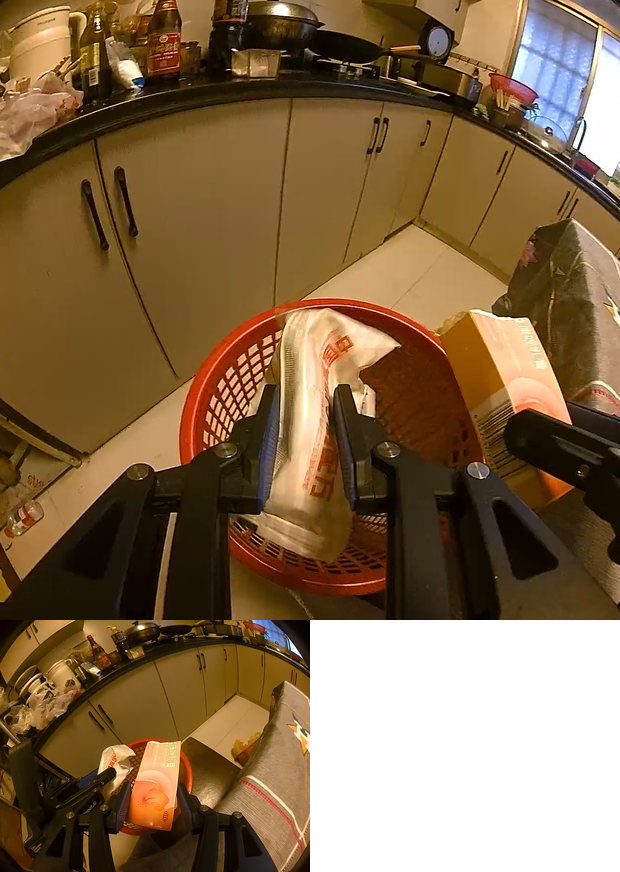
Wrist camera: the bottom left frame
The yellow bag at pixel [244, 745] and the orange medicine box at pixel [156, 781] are 88.2cm apart.
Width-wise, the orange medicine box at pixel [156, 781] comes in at 4.6cm.
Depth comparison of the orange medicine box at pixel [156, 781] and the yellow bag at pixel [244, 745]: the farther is the yellow bag.
